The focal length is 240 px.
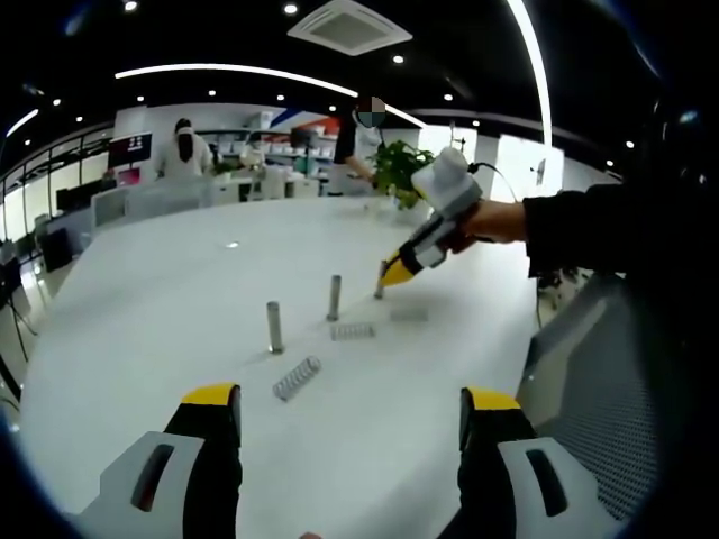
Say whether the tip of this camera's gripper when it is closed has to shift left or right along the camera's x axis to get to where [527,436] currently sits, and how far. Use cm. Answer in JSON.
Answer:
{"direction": "right", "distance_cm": 5.9}

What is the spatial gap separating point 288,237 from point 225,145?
4480 millimetres

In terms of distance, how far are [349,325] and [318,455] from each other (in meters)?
0.170

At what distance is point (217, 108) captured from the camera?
3.092 metres

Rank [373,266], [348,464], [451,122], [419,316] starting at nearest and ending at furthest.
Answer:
[348,464]
[419,316]
[373,266]
[451,122]

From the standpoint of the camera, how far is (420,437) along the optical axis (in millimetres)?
159

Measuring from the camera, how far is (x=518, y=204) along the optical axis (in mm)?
250

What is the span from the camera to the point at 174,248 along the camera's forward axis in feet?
1.468

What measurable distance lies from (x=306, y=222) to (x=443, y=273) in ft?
1.532

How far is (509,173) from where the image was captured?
360.6cm

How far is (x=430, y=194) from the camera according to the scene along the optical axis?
26.4cm

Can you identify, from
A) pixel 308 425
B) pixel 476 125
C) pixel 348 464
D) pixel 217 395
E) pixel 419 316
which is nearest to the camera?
pixel 217 395

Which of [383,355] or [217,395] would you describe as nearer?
[217,395]

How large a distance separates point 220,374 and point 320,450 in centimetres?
11.9

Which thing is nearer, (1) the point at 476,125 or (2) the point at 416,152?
(2) the point at 416,152

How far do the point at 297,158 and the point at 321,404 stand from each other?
452.6 centimetres

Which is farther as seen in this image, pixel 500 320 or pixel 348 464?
pixel 500 320

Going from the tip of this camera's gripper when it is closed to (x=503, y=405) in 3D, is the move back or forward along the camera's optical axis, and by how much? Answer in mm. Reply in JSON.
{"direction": "back", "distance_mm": 39}

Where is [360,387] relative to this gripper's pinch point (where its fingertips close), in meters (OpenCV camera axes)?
(-0.001, 0.043, 0.089)

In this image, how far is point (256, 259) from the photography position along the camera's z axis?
0.438 metres

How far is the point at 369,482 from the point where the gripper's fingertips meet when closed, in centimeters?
8.4

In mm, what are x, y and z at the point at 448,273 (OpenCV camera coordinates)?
(198, -11, 489)

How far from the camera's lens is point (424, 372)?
22.9 cm

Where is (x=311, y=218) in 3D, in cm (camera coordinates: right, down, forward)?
(-16.1, -21.4, 81.8)

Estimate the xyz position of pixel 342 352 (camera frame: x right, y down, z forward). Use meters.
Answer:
(-0.016, 0.079, 0.247)

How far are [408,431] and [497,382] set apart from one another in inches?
4.97

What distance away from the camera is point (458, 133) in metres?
4.066
